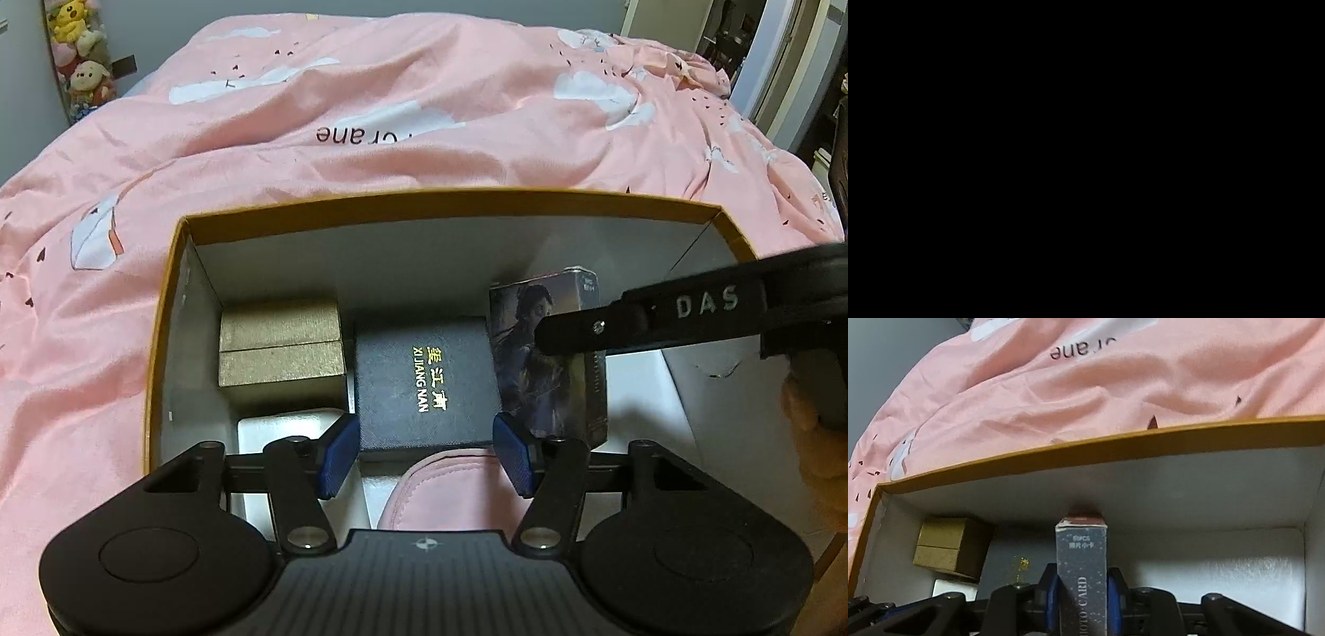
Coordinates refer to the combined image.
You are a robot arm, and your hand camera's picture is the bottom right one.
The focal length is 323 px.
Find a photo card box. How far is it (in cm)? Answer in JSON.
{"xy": [1082, 586], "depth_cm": 12.1}
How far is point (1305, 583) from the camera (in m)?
0.15
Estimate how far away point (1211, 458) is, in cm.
12.1
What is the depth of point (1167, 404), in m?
0.25
